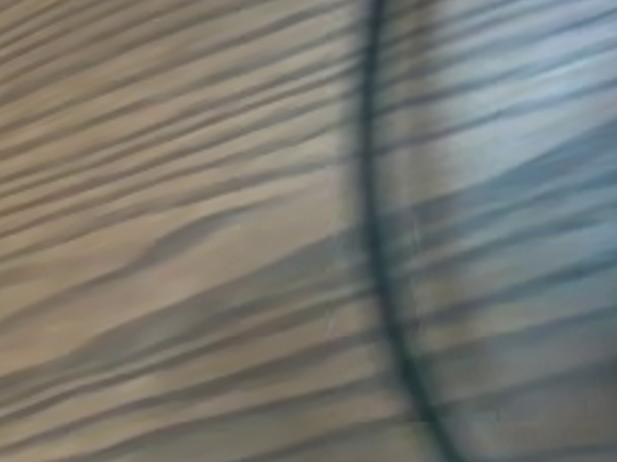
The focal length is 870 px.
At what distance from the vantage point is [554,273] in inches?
5.89

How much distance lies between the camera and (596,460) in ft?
0.488

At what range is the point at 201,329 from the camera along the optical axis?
17.3 cm

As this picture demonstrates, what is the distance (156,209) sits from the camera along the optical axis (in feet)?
0.575

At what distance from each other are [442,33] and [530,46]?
14 mm

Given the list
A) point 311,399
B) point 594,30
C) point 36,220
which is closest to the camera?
point 594,30

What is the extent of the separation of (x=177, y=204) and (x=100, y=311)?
0.099ft

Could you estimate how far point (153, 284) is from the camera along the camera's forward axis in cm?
17.6

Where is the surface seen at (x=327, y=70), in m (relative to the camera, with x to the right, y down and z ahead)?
(0.002, -0.028, 0.161)

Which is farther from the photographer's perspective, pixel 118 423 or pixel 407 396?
pixel 118 423

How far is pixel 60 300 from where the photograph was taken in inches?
7.28

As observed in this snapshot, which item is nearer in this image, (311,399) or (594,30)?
(594,30)

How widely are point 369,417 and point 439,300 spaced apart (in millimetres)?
25

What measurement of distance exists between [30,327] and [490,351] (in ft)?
0.325

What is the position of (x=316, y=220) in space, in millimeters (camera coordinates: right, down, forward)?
(1, -2, 163)

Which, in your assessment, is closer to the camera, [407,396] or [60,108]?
[407,396]

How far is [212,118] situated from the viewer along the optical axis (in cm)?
16.9

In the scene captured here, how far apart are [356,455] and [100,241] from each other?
69mm

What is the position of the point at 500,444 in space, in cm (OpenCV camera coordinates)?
(3.2, 3.7, 15.4)

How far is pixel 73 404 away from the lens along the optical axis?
0.609ft

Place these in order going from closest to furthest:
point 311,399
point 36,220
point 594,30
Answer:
point 594,30 → point 311,399 → point 36,220

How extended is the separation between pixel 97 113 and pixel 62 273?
36 millimetres

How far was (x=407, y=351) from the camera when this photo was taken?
6.24 inches
